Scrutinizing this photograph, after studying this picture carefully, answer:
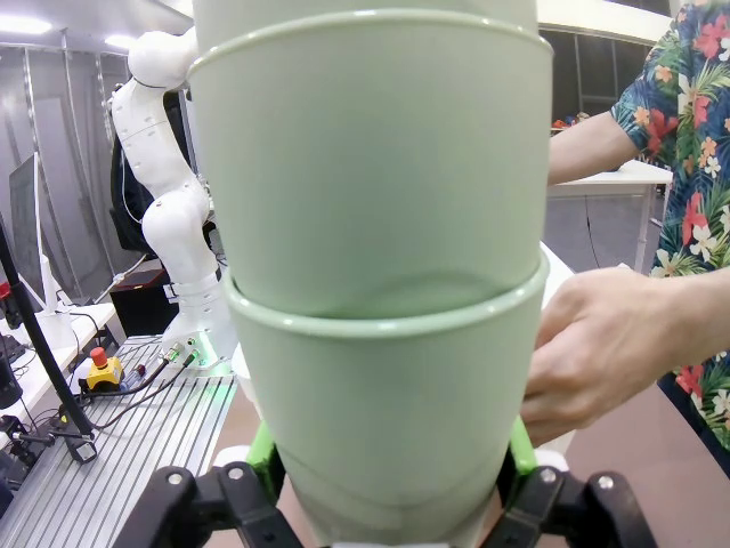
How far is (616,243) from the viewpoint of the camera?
3126mm

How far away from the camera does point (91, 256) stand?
11.057ft

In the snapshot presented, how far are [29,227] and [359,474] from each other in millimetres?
1048

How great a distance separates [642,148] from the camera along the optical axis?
0.49 meters

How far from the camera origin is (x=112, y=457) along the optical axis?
25.05 inches

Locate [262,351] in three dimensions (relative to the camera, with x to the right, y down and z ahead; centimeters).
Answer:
(-2.0, 1.2, 7.5)

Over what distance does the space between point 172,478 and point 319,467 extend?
1.50 inches

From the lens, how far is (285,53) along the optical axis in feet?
0.16

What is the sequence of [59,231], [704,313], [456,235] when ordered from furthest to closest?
[59,231] → [704,313] → [456,235]

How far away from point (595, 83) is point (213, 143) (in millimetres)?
7370

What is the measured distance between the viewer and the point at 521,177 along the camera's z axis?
0.206 ft

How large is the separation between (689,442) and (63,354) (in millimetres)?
1204

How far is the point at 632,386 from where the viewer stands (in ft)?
0.63

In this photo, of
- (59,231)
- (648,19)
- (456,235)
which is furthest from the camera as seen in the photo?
(648,19)

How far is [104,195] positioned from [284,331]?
4.55m

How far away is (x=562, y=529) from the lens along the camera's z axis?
0.08 meters

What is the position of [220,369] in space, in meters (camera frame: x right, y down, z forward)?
(-0.323, 0.179, 0.858)

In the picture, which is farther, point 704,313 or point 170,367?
point 170,367

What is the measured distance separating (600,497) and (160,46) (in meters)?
0.84

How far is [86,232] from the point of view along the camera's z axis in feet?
10.73

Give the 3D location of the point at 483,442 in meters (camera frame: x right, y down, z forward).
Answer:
(0.026, 0.034, 0.083)
